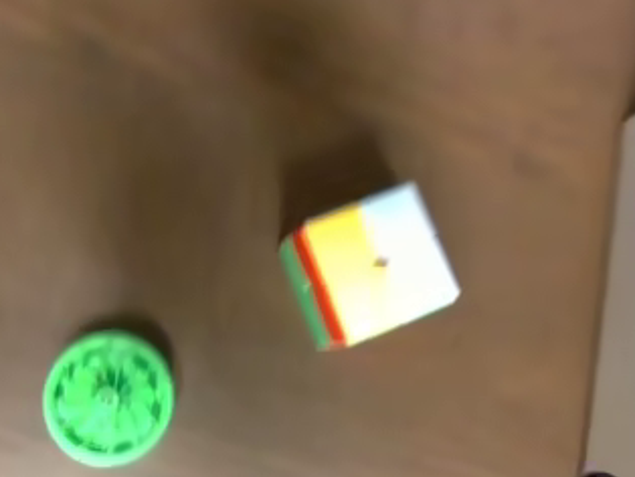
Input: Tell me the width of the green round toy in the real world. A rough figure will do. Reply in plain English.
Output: The green round toy is roughly 5cm across.
